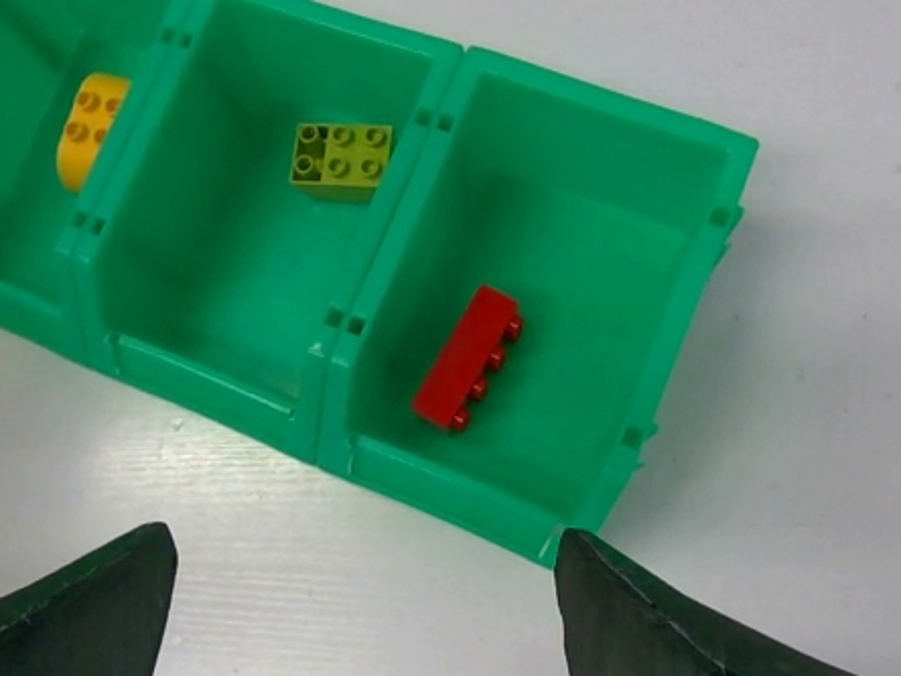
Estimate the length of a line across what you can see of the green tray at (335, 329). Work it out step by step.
True span ≈ 18.0 cm
Edge pixels: (204, 415), (376, 20)
Span in pixels = √((376 − 204)² + (415 − 20)²) = 431 px
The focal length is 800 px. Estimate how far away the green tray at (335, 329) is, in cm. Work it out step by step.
Distance = focal length × true span / span in pixels = 800 × 18.0 / 431 = 33.4 cm
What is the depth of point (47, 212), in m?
0.42
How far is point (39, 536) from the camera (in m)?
0.40
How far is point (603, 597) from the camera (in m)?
0.12
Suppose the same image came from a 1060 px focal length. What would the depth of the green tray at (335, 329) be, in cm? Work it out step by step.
Distance = focal length × true span / span in pixels = 1060 × 18.0 / 431 = 44.3 cm
